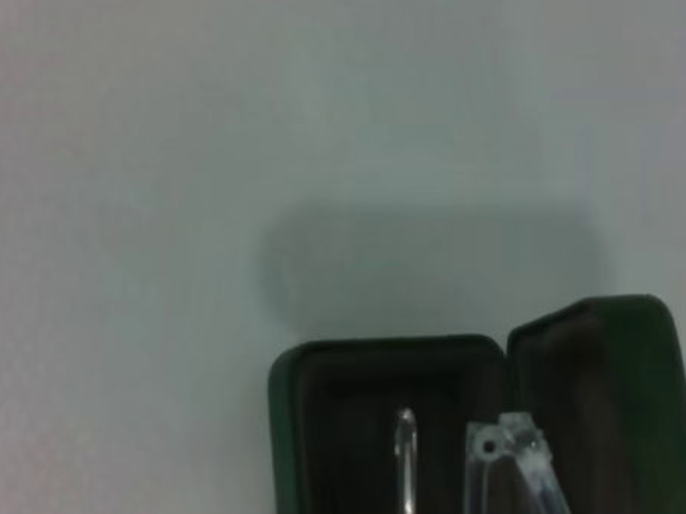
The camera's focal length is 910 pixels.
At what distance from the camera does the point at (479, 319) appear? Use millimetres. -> About 262 millimetres
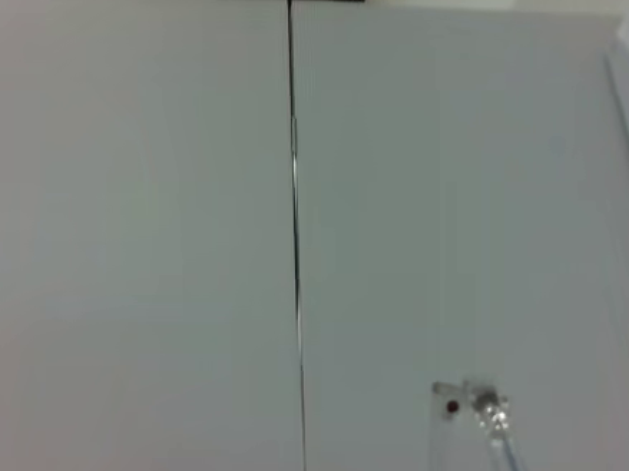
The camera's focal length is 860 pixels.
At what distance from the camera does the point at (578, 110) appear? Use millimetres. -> About 872 millimetres
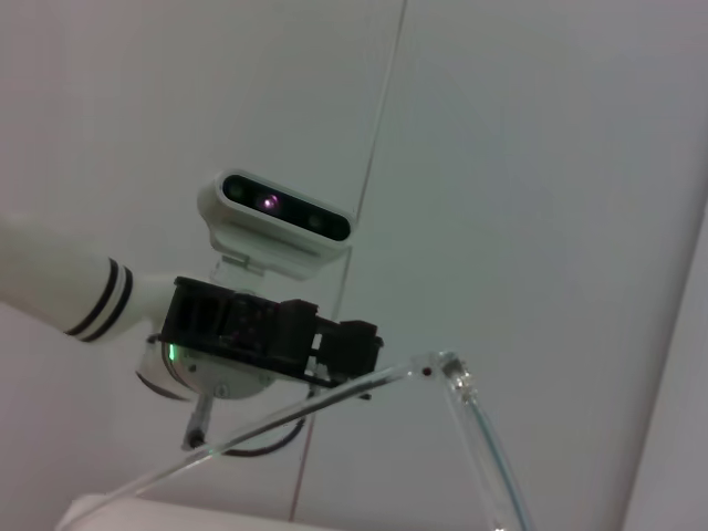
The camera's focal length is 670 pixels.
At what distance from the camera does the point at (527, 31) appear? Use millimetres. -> About 690 millimetres
